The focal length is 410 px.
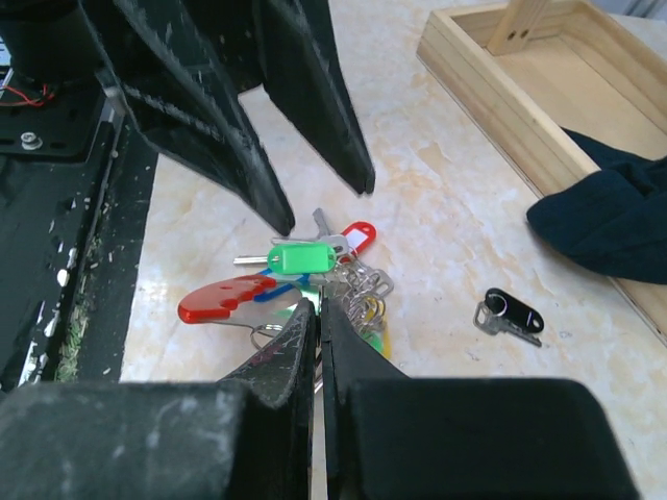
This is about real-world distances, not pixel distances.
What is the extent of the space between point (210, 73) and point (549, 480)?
0.405 ft

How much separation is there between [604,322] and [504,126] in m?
0.20

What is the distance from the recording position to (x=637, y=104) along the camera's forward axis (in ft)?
1.56

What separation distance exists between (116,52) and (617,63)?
566 millimetres

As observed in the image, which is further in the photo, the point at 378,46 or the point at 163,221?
the point at 378,46

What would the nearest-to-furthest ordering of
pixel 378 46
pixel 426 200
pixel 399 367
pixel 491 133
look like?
pixel 399 367 → pixel 426 200 → pixel 491 133 → pixel 378 46

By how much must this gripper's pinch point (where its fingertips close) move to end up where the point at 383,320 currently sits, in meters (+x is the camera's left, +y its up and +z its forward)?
(-0.038, -0.026, 0.133)

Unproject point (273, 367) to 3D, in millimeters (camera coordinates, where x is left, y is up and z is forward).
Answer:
(12, -24, 85)

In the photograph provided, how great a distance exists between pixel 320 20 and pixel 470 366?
0.774 ft

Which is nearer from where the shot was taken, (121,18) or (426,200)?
(121,18)

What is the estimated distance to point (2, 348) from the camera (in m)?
0.24

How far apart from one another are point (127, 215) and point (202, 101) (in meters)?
0.23

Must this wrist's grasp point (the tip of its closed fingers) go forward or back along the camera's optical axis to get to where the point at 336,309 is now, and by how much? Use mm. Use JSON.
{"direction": "back", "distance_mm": 18}

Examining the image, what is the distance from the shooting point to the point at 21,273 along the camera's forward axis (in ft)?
0.85

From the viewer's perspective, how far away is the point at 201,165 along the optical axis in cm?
15.4

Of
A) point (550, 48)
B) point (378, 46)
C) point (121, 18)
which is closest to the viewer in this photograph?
point (121, 18)

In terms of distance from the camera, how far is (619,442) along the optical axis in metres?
0.27

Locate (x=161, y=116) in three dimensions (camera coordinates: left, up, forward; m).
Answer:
(0.066, 0.053, 0.155)

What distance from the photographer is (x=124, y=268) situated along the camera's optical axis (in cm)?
29.3

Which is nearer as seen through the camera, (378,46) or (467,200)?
(467,200)

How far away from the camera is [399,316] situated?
29.2 cm

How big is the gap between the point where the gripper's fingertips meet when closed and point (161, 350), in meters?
0.15

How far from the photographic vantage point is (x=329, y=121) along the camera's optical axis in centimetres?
13.9

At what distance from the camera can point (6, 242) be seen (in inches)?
10.54

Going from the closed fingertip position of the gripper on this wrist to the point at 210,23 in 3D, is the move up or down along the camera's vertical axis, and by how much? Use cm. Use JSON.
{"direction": "up", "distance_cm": 10.5}

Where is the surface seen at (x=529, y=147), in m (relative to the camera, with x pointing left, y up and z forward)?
(-0.179, 0.097, 0.369)

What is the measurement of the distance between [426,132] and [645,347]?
258 millimetres
